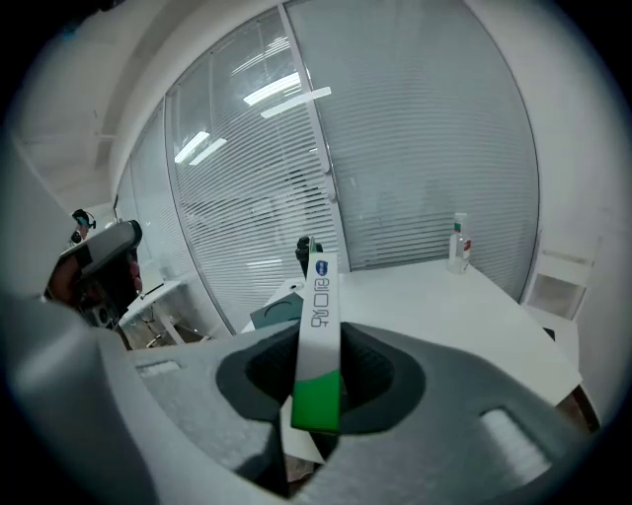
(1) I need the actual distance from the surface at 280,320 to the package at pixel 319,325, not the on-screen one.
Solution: 297mm
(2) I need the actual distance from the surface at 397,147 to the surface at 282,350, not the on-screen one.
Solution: 661mm
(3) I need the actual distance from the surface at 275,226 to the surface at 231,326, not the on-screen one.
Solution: 1075mm
